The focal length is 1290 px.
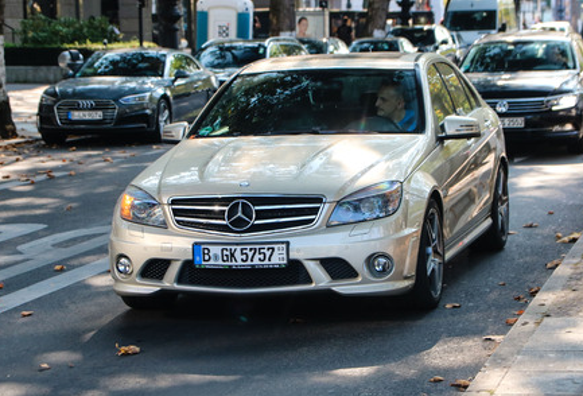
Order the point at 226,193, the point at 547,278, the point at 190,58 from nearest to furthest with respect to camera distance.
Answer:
the point at 226,193
the point at 547,278
the point at 190,58

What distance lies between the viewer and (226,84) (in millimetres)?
9184

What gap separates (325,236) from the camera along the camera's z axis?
7.06 m

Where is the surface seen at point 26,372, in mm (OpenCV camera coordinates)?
(-1347, 885, 6557)

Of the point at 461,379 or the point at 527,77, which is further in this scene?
the point at 527,77

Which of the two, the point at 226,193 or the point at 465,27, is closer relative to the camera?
the point at 226,193

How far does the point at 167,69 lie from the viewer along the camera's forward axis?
20.5m

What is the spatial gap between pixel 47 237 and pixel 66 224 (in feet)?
2.56

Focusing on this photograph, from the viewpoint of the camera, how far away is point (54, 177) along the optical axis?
15.4 metres

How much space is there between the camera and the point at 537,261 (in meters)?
9.46

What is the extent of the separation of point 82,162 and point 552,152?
635 cm

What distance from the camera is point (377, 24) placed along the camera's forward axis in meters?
38.8

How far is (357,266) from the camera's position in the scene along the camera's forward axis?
7097 mm

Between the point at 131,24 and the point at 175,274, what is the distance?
4619cm

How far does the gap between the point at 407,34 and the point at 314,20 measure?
17.0m

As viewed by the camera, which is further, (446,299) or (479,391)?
(446,299)

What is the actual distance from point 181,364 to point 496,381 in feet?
5.42

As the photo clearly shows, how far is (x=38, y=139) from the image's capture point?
2033cm

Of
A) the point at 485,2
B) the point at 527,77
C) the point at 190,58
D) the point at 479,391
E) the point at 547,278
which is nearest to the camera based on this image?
the point at 479,391

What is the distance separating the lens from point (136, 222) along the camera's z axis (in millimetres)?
7422

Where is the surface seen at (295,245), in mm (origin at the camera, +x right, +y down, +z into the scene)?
(22, 260, 7028)

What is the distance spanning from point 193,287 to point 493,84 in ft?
34.5

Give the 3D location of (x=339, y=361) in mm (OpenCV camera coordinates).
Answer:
(249, 840, 6629)
